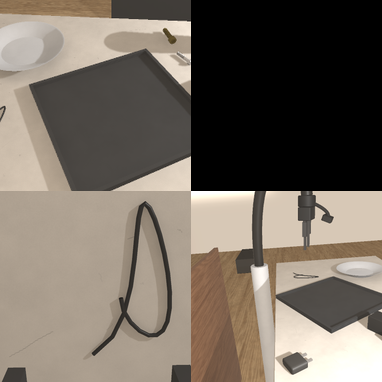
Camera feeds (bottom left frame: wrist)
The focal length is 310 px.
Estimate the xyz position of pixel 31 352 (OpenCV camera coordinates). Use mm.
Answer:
(-56, 58, 272)

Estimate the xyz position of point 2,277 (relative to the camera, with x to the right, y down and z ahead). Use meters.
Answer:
(-0.073, -0.007, 0.246)

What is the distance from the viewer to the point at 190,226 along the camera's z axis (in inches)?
9.33

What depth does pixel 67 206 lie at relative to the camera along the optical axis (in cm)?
22.8

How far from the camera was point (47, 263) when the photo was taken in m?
0.243

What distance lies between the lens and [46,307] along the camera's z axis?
0.843ft

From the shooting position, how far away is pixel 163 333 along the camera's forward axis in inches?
10.64

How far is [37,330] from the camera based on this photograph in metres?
0.264

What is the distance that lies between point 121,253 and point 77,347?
0.300ft

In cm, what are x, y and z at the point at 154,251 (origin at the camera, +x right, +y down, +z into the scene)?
(4.5, -2.7, 24.3)

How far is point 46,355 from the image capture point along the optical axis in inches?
10.79

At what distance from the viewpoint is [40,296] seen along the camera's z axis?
25.3 centimetres

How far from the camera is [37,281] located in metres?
0.248
